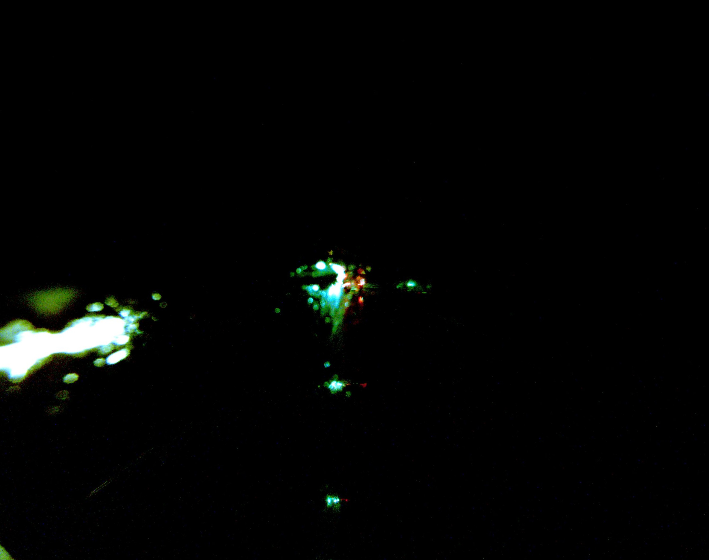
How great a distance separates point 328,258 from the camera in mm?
53090

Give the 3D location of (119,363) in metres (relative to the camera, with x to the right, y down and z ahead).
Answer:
(-2.73, 0.95, 3.02)

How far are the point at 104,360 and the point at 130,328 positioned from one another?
0.50 m

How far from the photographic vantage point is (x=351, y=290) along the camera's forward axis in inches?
963

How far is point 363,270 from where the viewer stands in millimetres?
53349

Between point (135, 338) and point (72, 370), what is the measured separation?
62cm

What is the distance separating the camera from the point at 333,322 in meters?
9.67

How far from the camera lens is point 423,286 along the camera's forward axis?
25927 mm

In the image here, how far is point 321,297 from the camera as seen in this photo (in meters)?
52.7

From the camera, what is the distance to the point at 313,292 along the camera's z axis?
52715 mm

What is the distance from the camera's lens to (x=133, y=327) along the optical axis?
3.38 m

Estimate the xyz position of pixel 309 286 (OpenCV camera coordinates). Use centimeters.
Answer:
(-990, 153, 5254)

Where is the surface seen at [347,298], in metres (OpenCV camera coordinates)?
(-1.08, 1.85, 24.45)

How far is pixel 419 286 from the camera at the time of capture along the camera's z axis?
84.7 ft
